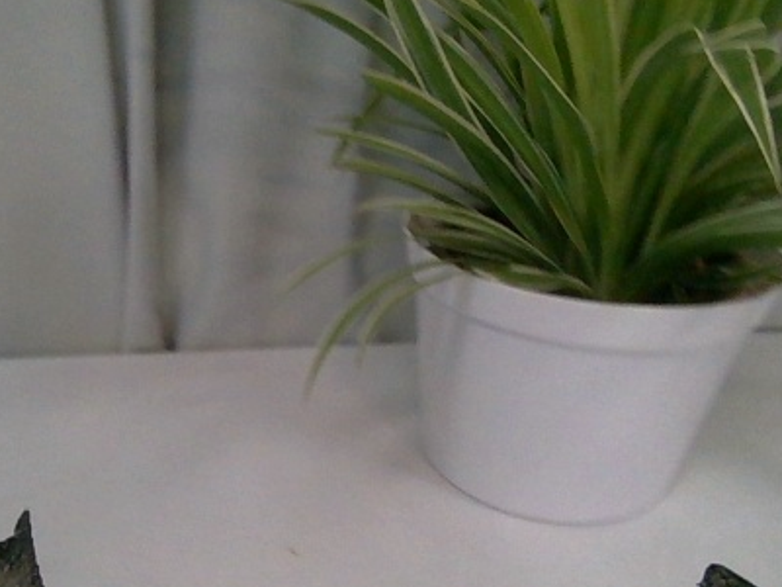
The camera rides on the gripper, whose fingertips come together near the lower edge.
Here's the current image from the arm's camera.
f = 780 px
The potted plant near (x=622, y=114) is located 28.5 centimeters from the end effector's fingertips.
